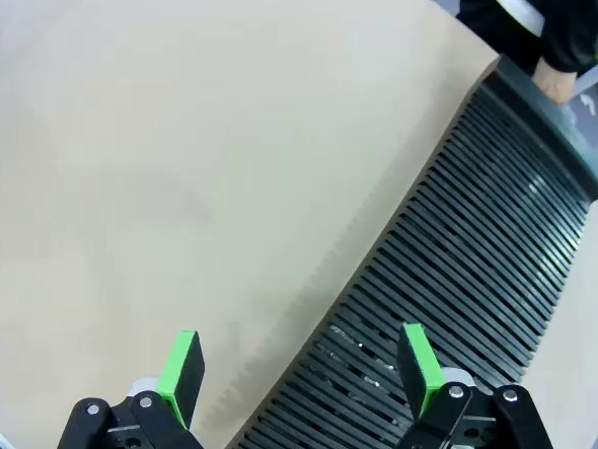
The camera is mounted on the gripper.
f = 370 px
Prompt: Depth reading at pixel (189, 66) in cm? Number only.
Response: 27.8

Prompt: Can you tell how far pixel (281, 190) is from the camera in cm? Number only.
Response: 27.2

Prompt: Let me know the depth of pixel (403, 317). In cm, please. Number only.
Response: 25.0

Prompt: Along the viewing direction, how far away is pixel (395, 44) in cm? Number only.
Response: 31.6

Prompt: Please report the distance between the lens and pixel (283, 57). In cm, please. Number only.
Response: 29.3

